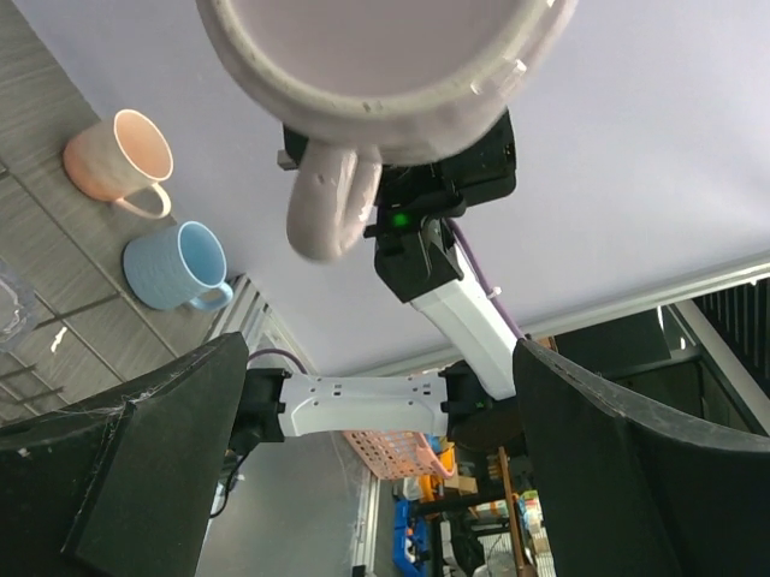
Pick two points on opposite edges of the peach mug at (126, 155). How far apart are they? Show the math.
Actual span ≈ 11.3 cm
Edges: (109, 201), (142, 114)
Span in pixels = √((142 − 109)² + (201 − 114)²) = 93 px
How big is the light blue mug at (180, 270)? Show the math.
Actual span ≈ 12.5 cm
Edges: (127, 284), (225, 259)
Span in pixels = √((225 − 127)² + (284 − 259)²) = 101 px
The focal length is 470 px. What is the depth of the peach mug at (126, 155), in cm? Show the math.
Depth = focal length × actual span ÷ span in pixels = 470 × 11.3 ÷ 93 = 57.1 cm
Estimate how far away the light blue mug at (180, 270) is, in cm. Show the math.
Depth = focal length × actual span ÷ span in pixels = 470 × 12.5 ÷ 101 = 58.2 cm
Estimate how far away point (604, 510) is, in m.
0.09
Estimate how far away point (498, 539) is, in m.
3.75
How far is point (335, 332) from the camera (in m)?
0.92
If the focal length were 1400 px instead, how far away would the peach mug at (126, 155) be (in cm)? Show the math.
Depth = focal length × actual span ÷ span in pixels = 1400 × 11.3 ÷ 93 = 170.1 cm
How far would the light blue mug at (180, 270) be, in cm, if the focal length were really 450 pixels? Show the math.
Depth = focal length × actual span ÷ span in pixels = 450 × 12.5 ÷ 101 = 55.7 cm
